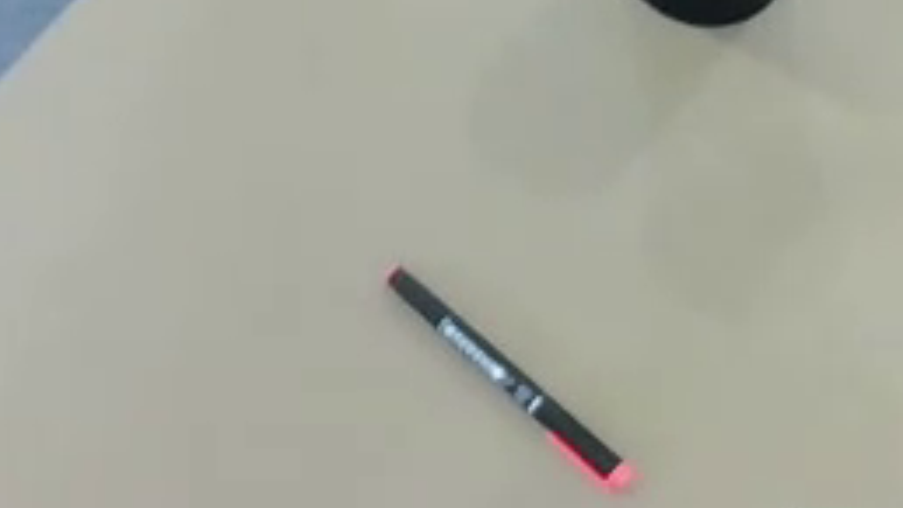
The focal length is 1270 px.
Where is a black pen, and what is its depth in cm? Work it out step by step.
Position in the image: (533, 401)
Edges: (390, 275), (624, 485)
Size in the image = sqrt((624 - 390)^2 + (485 - 275)^2) = 314 px
Real size: about 13.4 cm
Distance from the camera = focal length * real size / size in the image = 1270 * 13.4 / 314 = 54.2 cm
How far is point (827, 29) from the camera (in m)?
0.591
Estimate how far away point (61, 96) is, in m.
0.603
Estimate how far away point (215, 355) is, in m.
0.549
